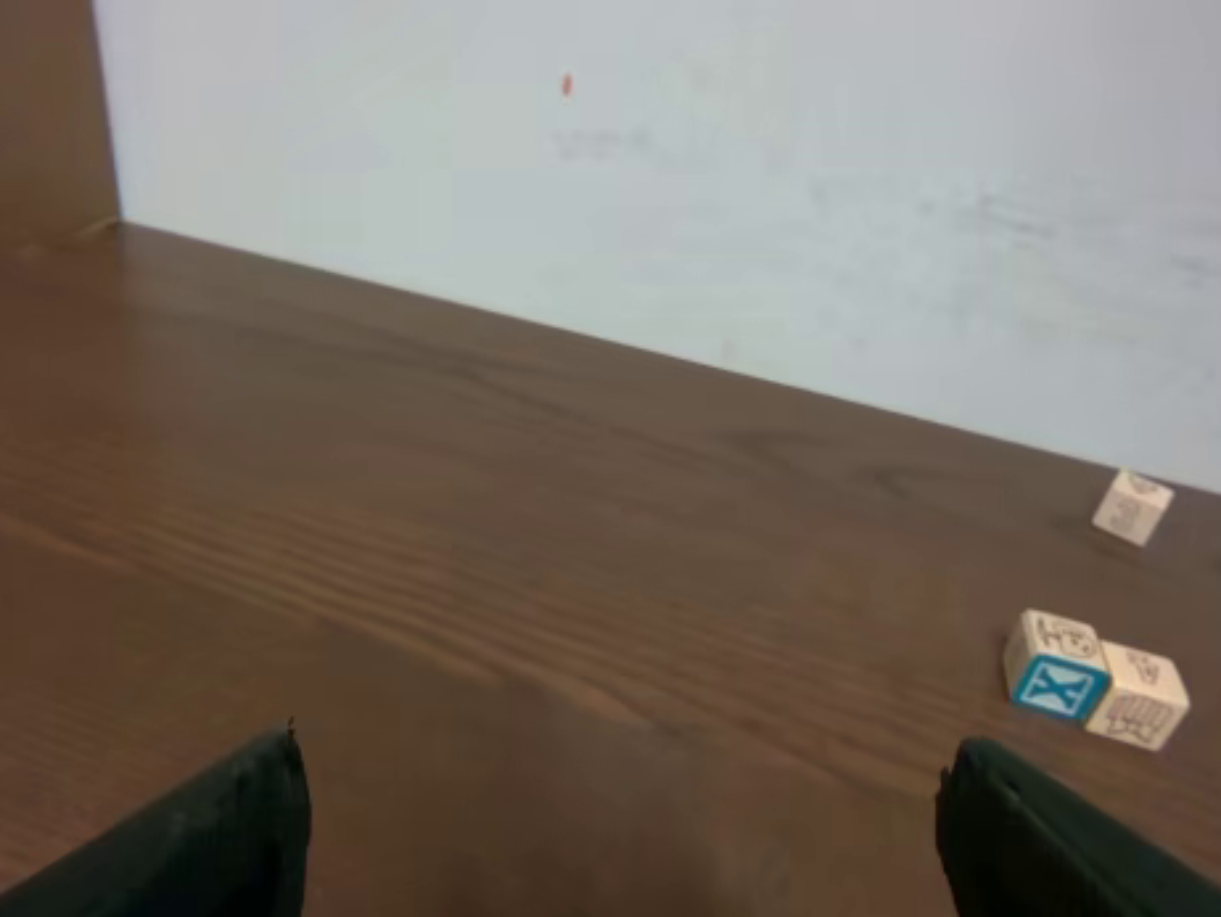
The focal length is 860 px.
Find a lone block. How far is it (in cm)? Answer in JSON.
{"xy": [1137, 503], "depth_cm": 49.4}
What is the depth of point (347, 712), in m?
0.308
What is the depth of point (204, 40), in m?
0.605
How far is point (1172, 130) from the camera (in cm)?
48.9
